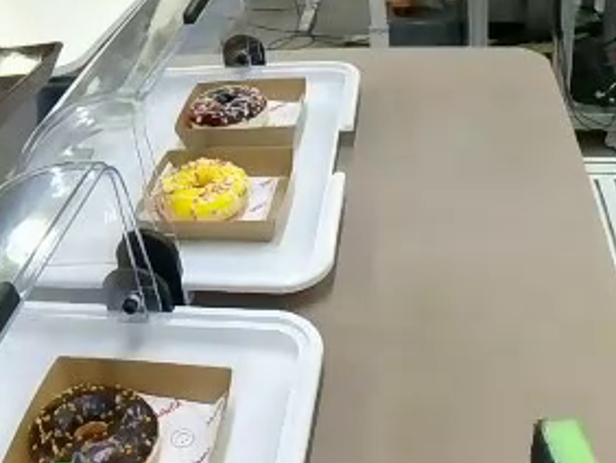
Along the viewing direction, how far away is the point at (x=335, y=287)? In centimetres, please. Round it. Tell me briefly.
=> About 69 centimeters.
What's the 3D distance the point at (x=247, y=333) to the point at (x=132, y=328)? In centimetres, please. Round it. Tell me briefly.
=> ~10 centimeters
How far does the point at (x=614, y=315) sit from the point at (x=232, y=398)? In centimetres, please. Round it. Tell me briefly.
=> I'd say 33 centimeters.
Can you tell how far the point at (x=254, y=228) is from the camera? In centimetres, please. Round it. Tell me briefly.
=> 72 centimeters.
